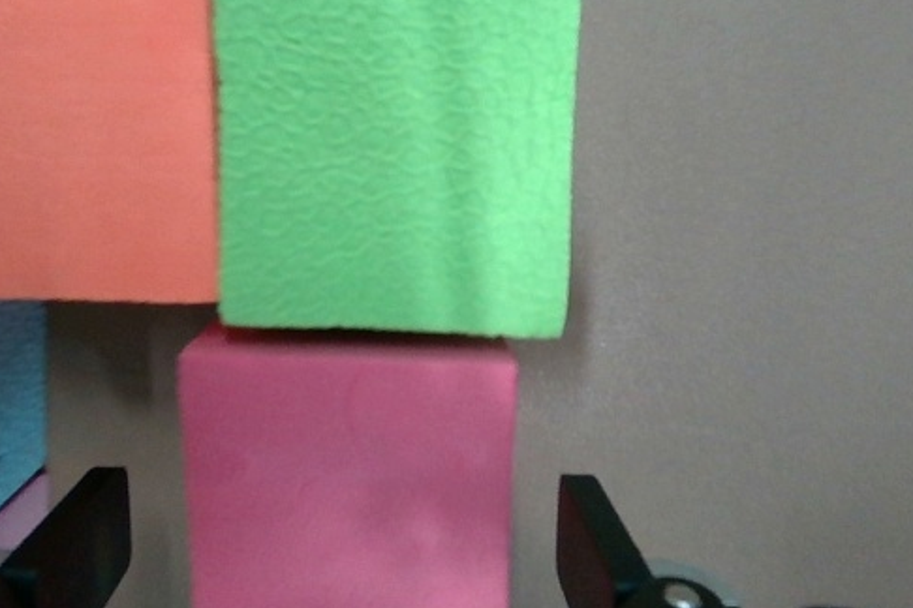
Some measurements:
**When passing the orange block seen at [38, 119] over to the red block seen at [348, 500], does the object travel rightward in the photo?
[1] yes
[2] no**
[1]

**Shove the orange block seen at [38, 119] away from the red block seen at [348, 500]: does it go left or right in this picture?
[1] right
[2] left**
[2]

**If the image is covered over from the top downward, is the green block seen at [397, 147] hidden before the red block seen at [348, 500]?
[1] no
[2] yes**
[2]

